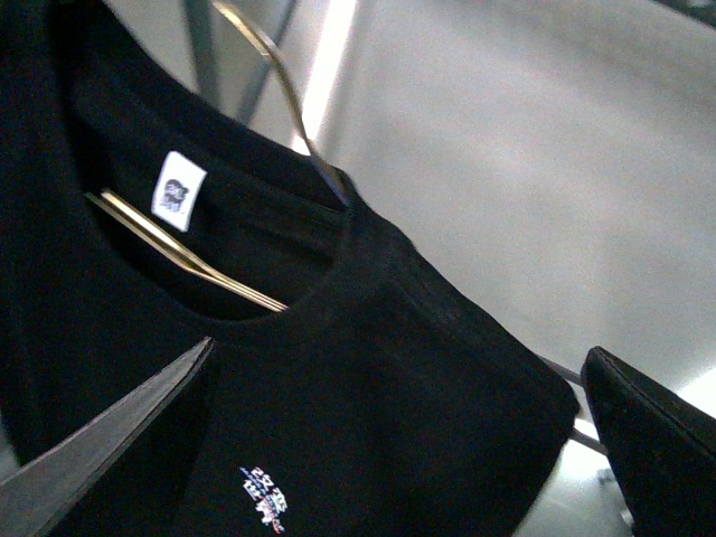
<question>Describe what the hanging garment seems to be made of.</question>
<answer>It seems to be made of soft knitted fabric, such as cotton.</answer>
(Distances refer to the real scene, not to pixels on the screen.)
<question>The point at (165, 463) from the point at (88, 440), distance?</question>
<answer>Approximately 1.4 centimeters.</answer>
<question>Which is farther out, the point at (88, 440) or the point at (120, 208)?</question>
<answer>The point at (120, 208).</answer>
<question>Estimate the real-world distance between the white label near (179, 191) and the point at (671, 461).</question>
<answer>Approximately 18.0 centimeters.</answer>
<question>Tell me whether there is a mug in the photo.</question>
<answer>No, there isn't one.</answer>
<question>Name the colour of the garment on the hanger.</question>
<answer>The garment is black or very dark navy.</answer>
